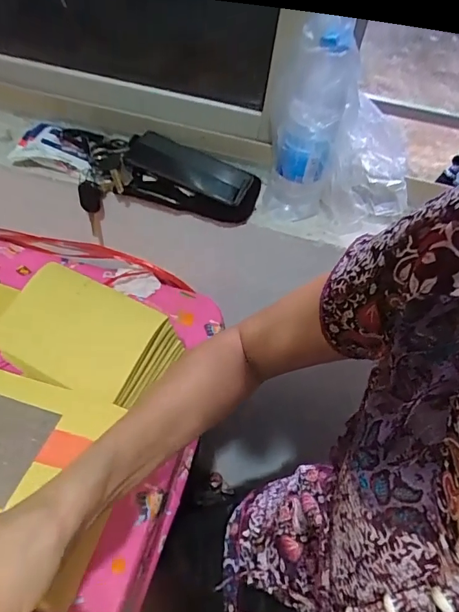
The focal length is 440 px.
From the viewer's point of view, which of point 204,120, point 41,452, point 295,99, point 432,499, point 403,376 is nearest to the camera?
point 432,499

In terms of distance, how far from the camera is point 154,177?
1.949 ft

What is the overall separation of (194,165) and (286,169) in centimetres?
22.5

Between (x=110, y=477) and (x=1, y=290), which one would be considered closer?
(x=110, y=477)

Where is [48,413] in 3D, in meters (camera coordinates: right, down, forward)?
(-0.170, 0.100, 0.413)

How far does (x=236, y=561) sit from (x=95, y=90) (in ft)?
2.22

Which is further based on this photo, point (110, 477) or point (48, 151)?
point (48, 151)

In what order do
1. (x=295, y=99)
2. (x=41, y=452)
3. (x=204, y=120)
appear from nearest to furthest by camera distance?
1. (x=41, y=452)
2. (x=295, y=99)
3. (x=204, y=120)

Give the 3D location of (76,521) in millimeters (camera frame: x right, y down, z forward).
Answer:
(-89, 125, 256)

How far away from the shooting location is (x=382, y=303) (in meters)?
0.30

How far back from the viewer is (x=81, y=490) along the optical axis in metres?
0.27

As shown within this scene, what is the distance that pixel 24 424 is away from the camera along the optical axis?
40.1 cm

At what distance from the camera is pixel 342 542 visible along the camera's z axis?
32.1 cm

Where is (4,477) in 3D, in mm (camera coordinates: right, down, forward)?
(-186, 142, 366)

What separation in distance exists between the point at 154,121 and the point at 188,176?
4.47 inches

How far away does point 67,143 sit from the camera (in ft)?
2.04

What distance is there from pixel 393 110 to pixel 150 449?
56.3 cm

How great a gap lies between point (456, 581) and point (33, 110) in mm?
820

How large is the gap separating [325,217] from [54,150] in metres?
0.39

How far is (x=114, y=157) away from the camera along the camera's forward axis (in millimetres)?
601

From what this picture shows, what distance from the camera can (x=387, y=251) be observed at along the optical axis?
11.29 inches

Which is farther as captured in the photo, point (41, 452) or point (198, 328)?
point (198, 328)

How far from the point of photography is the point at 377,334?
12.15 inches
